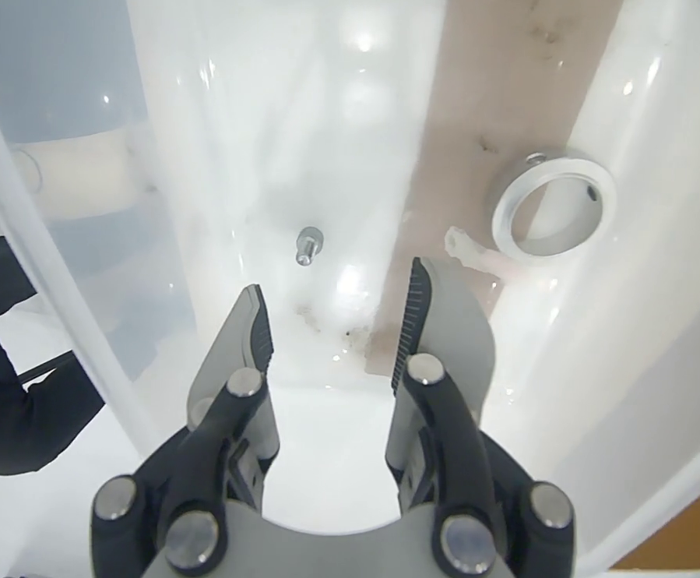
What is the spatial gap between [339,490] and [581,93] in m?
0.343

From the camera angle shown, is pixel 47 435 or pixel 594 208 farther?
pixel 47 435

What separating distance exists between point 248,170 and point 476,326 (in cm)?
11.6

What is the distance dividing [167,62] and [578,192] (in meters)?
0.177

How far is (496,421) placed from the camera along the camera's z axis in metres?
0.272

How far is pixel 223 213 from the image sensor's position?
0.174 metres

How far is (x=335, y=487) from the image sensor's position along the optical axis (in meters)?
0.342

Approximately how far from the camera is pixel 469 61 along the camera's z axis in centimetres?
13.7

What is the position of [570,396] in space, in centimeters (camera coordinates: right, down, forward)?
(14.7, 7.1, 25.4)

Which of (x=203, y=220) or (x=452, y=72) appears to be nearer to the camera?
(x=452, y=72)

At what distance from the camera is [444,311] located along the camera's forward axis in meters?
0.105

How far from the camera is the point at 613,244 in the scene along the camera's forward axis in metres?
0.183

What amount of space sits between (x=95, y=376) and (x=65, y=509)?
10.155 feet

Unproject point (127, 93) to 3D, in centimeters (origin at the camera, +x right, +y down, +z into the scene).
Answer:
(-8.9, -7.9, 14.0)

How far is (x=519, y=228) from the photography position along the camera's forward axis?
0.176 metres

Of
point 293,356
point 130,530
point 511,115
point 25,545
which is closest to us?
point 130,530

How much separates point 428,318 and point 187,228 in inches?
5.14

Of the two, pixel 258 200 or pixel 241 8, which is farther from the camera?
pixel 258 200

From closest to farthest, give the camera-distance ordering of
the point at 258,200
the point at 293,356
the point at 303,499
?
1. the point at 258,200
2. the point at 293,356
3. the point at 303,499

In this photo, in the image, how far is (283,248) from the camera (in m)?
0.186

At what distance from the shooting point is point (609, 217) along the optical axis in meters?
0.158

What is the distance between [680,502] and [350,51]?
201 mm

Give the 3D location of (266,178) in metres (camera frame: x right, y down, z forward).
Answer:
(-0.035, -0.049, 0.164)
